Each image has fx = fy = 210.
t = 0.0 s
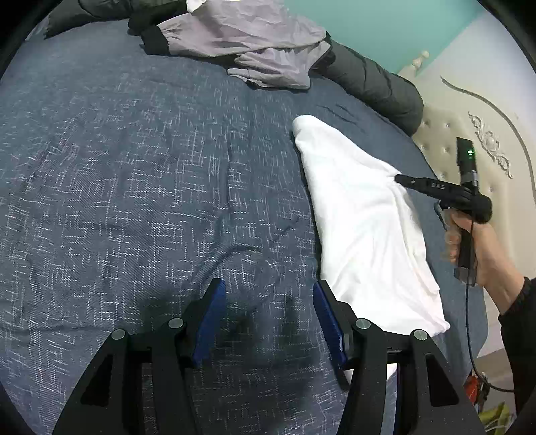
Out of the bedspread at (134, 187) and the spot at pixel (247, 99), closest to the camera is the bedspread at (134, 187).
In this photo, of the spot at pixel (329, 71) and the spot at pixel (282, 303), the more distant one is the spot at pixel (329, 71).
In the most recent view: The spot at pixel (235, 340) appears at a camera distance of 0.12 meters.
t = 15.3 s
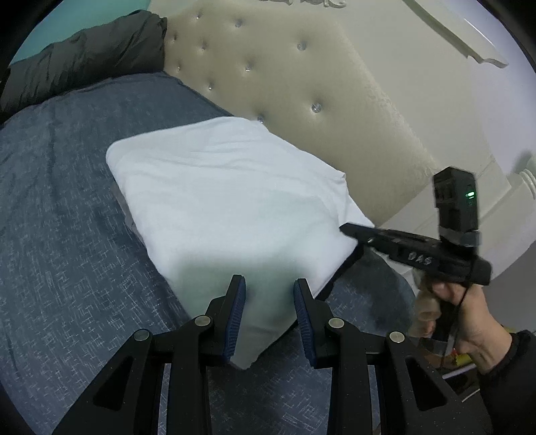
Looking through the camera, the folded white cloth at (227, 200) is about 0.17 meters away.
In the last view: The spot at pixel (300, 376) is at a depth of 0.20 meters.
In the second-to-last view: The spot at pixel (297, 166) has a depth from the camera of 0.24 meters.
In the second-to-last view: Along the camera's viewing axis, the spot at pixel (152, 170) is 0.14 meters out.
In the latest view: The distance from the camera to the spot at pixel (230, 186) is 0.18 meters.
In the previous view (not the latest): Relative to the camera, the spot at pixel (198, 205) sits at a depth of 0.15 meters.
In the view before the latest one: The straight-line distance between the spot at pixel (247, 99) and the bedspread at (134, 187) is 0.22 meters.
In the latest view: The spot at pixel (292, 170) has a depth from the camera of 0.22 meters.
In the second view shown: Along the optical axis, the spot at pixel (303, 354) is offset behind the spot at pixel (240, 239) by 0.07 meters.
